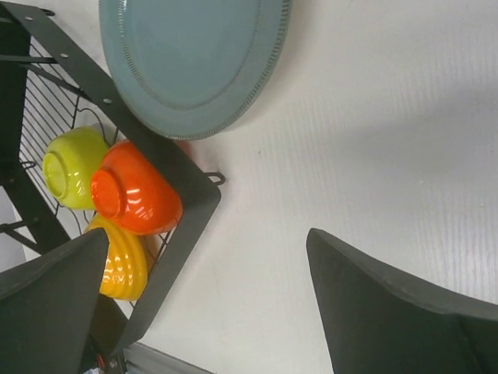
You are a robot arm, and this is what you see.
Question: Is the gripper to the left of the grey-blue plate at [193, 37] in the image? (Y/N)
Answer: N.

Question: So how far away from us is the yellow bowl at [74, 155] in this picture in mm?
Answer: From the viewpoint of this photo, the yellow bowl at [74, 155] is 423mm away.

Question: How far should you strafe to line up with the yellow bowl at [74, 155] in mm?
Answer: The lateral offset of the yellow bowl at [74, 155] from the gripper fingertips is 156mm left.

